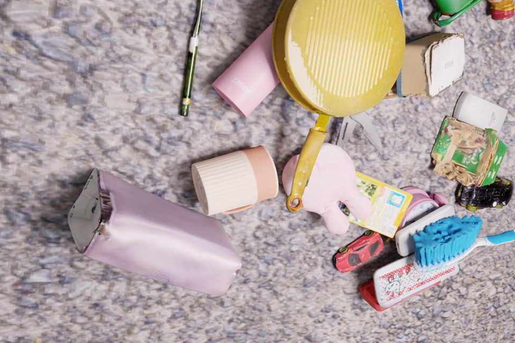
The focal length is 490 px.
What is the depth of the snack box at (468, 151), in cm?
95.8
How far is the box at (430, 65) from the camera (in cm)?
80.1
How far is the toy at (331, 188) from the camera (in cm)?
81.5
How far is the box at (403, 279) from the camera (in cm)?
97.9
